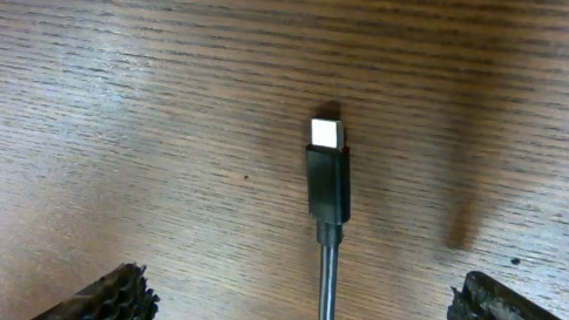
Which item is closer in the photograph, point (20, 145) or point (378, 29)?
point (378, 29)

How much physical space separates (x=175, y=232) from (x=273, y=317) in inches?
1.96

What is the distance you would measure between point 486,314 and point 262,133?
6.5cm

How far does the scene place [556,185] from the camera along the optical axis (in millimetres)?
78

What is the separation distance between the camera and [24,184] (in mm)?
154

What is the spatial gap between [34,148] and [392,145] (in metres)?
0.122

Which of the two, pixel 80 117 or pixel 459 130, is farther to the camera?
pixel 80 117

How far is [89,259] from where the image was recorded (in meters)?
0.172

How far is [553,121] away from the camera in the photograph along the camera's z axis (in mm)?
71

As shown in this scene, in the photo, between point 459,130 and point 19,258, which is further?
point 19,258

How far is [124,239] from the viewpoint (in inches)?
5.96

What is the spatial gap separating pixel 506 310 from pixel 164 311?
0.148 metres

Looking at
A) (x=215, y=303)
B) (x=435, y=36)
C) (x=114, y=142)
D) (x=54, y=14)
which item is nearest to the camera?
(x=435, y=36)

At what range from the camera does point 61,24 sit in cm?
10.0

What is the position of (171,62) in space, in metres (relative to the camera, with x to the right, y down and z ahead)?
(-0.028, -0.024, 0.095)

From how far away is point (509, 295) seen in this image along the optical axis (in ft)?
0.244

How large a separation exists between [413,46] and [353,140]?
2.6 centimetres

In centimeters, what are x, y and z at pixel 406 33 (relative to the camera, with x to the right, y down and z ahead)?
(2.3, -2.4, 7.1)

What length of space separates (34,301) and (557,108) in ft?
0.873

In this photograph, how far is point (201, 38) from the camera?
8.8 centimetres

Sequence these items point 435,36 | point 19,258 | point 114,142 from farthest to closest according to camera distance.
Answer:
point 19,258 → point 114,142 → point 435,36

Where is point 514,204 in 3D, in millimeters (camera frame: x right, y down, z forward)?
(53, 10, 84)

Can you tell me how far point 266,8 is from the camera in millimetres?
78
